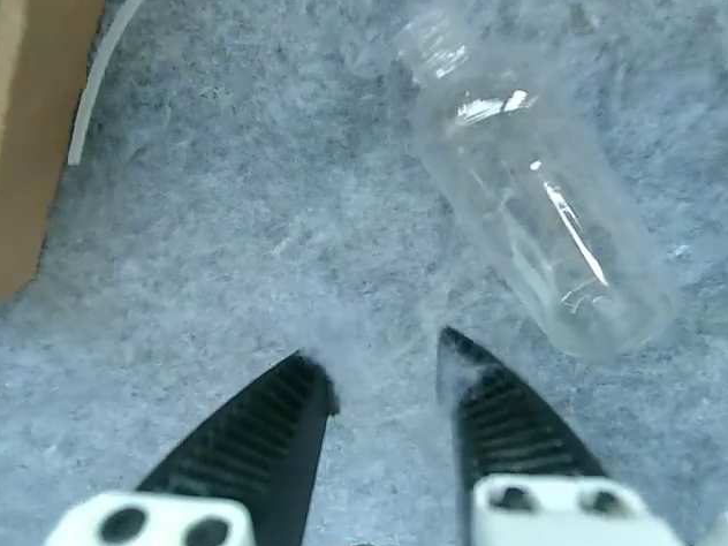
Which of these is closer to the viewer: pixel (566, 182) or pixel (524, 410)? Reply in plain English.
Looks like pixel (524, 410).
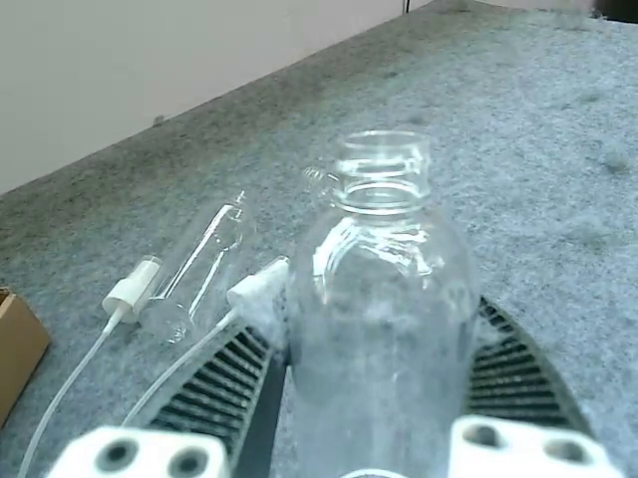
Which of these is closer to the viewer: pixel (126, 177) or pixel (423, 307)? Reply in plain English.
Looks like pixel (423, 307).
